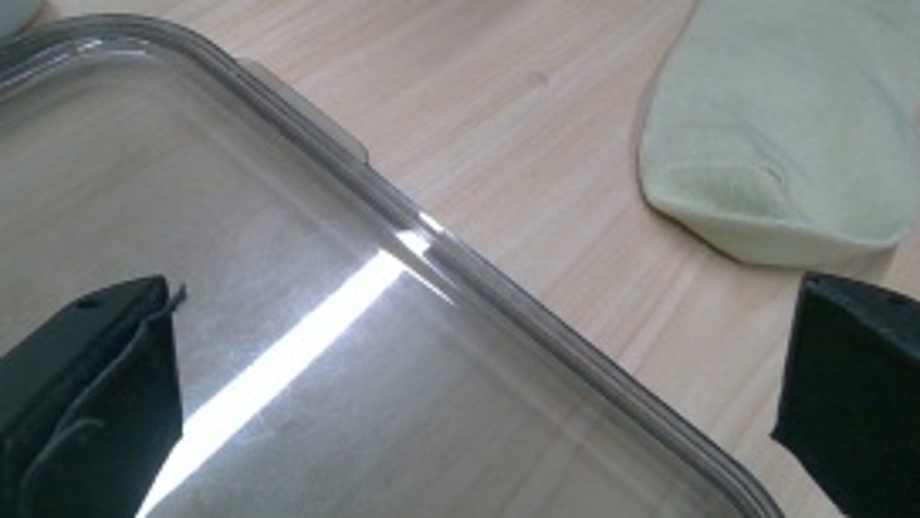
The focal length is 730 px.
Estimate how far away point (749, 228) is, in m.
0.185
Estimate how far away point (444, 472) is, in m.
0.136
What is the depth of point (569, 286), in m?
0.167
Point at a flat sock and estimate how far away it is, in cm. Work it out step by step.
Pixel: (796, 96)
Endpoints: (673, 42), (918, 148)
Size in the image = sqrt((918 - 673)^2 + (148 - 42)^2) = 267 px
Real size ≈ 8.1 cm
Depth = focal length * real size / size in the image = 730 * 8.1 / 267 = 22.1 cm
